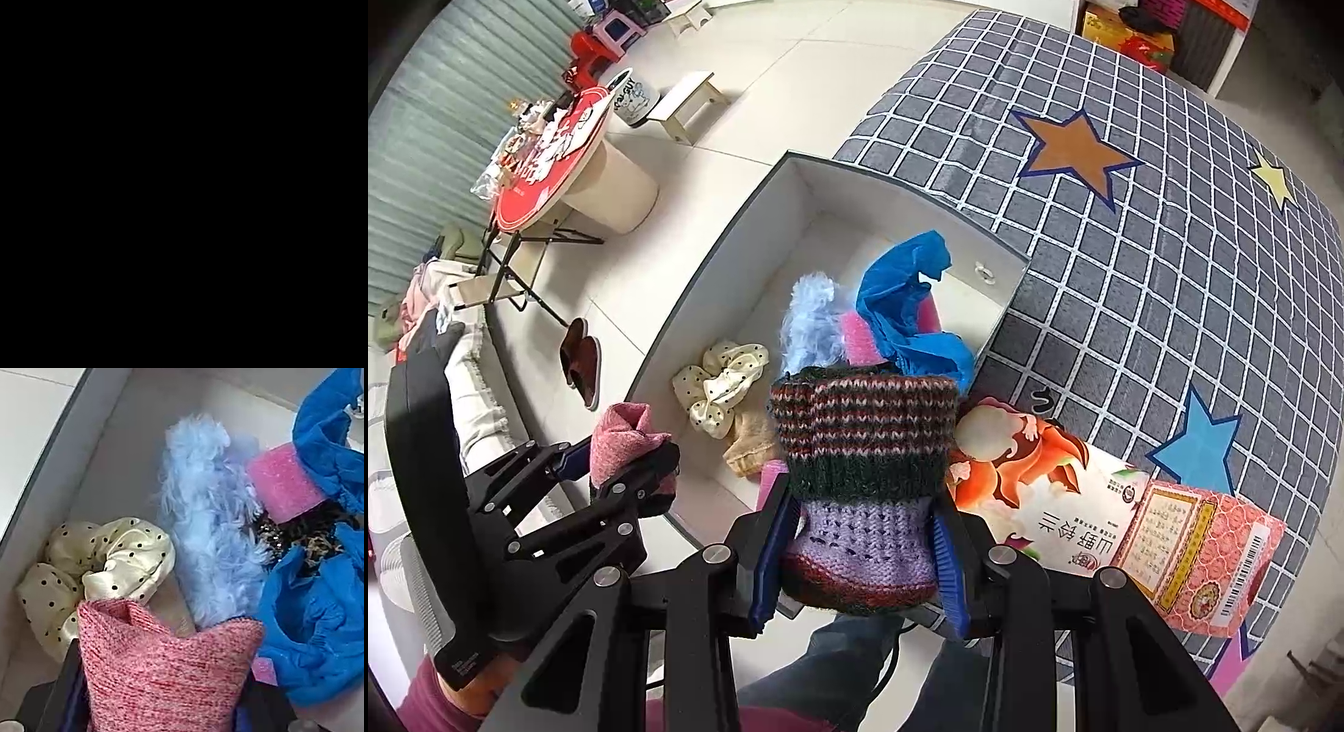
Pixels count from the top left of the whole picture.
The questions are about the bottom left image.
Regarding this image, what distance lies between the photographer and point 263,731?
80 mm

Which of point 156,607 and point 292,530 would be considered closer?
point 156,607

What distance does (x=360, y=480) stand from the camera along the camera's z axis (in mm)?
217

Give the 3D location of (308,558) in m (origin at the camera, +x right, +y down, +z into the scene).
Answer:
(0.077, 0.005, 0.248)

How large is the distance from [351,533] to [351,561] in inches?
0.70

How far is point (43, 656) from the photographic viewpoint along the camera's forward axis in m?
0.244

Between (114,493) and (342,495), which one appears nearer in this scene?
(342,495)

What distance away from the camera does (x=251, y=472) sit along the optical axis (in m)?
0.249

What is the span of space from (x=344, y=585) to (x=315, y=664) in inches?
1.65

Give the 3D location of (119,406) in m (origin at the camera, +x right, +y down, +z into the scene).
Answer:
(-0.045, -0.105, 0.292)

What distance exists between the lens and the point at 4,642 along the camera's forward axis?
21.2 centimetres

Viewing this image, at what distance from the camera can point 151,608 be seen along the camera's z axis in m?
0.215

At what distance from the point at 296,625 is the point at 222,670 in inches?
5.98

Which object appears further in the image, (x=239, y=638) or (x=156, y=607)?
(x=156, y=607)

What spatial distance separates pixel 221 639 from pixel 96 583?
0.396 ft

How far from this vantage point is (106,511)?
27.3cm

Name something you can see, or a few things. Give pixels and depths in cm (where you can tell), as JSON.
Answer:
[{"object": "white box", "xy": [55, 463], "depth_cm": 19.6}, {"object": "dotted cream scrunchie", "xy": [96, 572]}, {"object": "pink sponge", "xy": [285, 483], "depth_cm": 23.8}]

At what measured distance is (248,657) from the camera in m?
0.093
